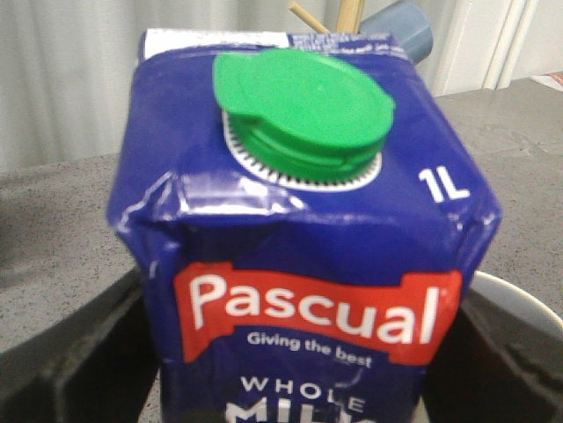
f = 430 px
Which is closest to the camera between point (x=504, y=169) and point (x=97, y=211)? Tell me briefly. It's point (x=97, y=211).
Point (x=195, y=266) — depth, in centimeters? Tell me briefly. Depth: 6.6 centimeters.
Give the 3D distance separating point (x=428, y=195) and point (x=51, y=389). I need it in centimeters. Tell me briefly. Roughly 6.4 centimeters in a straight line.
